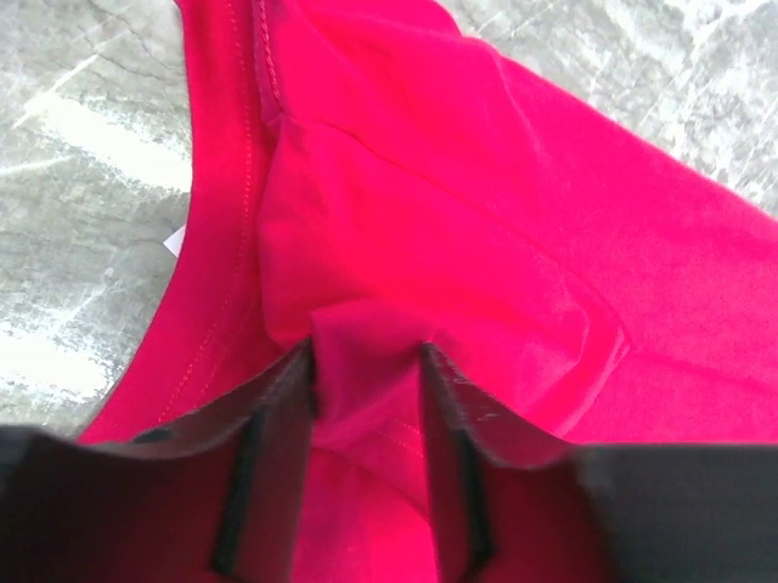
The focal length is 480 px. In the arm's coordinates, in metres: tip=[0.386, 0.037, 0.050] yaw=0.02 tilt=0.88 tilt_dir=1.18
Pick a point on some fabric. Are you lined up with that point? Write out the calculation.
Fabric: at (401, 193)
Spot straight below the gripper: (354, 344)
Gap right in the image: about 0.022 m
Gap up in the image: about 0.052 m
Image right, in the arm's axes = (cos(yaw), sin(yaw)) = (cos(0.02), sin(0.02)) = (1.000, 0.020)
Image up, in the arm's axes = (-sin(yaw), cos(yaw)) = (-0.020, 1.000)
Move = gap right * image right + gap up * image up = 0.022 * (1.000, 0.020) + 0.052 * (-0.020, 1.000) = (0.021, 0.052) m
Target = tip + move = (0.386, 0.037) + (0.021, 0.052) = (0.407, 0.089) m
Length of the move = sqrt(0.021^2 + 0.052^2) = 0.056 m
Lined up (within 0.02 m)? 0.056 >= 0.02, so no
